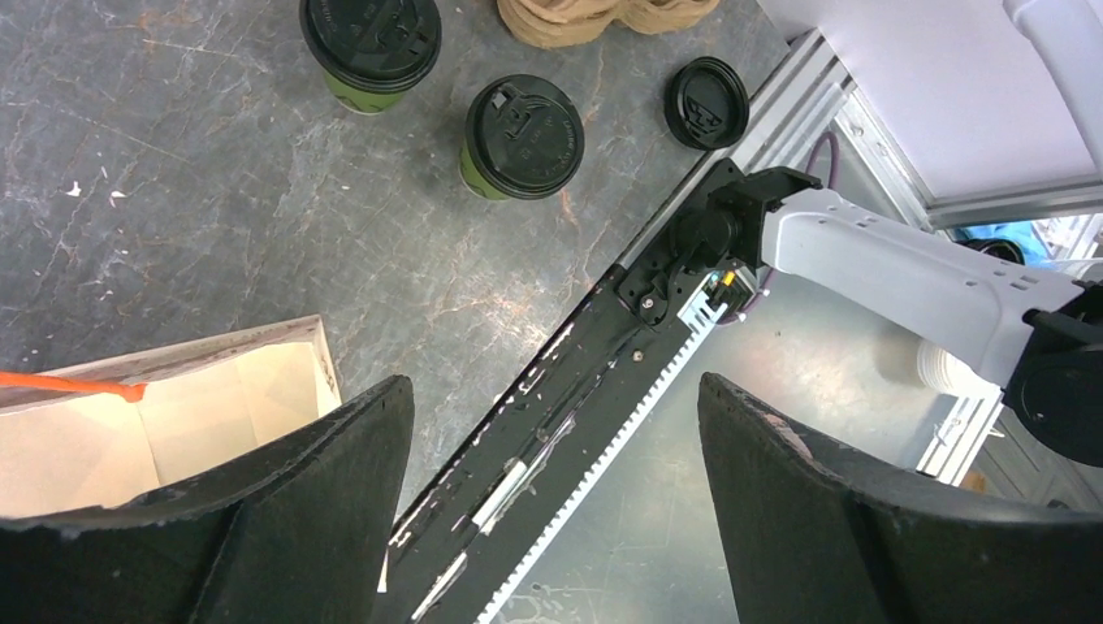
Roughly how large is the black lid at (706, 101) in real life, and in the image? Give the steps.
Actual span ≈ 9.3 cm
Edges: (706, 57), (706, 150)
Apparent span = 150 − 57 = 93 px
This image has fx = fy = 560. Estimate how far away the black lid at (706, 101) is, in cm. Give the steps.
Distance from the camera = focal length × actual span / apparent span = 560 × 9.3 / 93 = 56.0 cm
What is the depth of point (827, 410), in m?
0.679
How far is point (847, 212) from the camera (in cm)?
41.7
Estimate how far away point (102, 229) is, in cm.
40.9
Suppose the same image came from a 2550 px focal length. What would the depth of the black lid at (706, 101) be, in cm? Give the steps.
Distance from the camera = focal length × actual span / apparent span = 2550 × 9.3 / 93 = 255.0 cm
